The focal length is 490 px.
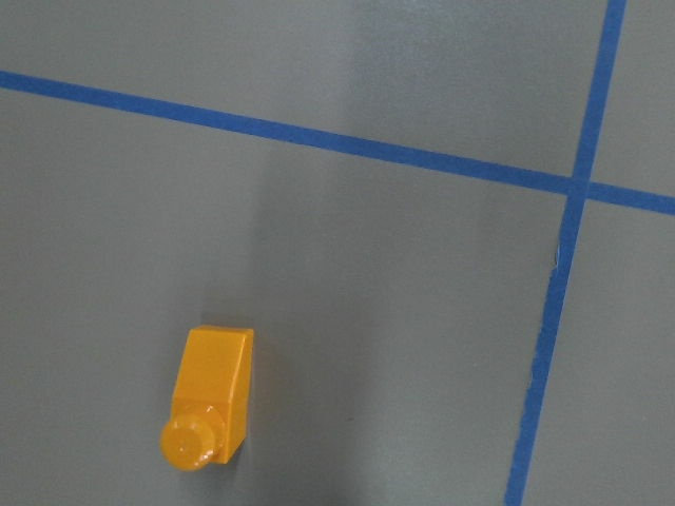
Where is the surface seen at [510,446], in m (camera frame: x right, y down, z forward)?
(0.097, 0.110, 0.274)

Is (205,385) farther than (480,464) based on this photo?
No

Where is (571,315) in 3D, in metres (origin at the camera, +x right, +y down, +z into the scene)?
(0.130, 0.036, 0.272)

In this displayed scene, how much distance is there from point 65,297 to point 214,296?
0.09 metres

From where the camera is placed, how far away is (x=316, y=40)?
28.0cm

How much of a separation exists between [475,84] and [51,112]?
0.812ft

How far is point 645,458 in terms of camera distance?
0.885 feet

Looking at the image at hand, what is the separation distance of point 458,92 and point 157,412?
253 mm

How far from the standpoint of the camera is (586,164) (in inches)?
10.69

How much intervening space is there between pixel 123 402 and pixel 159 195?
0.403ft

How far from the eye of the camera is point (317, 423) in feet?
0.92

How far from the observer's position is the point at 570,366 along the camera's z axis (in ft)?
0.89

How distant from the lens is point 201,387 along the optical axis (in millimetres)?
249

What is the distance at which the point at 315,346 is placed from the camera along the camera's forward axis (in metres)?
0.28

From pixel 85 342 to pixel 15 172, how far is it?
10.9 centimetres

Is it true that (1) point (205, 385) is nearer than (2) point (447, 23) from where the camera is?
Yes

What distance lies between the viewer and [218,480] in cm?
28.3

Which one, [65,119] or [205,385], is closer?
[205,385]

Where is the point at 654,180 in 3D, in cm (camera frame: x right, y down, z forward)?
(17.5, -3.9, 27.0)

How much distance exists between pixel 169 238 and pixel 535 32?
0.784 feet

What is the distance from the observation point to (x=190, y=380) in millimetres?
251
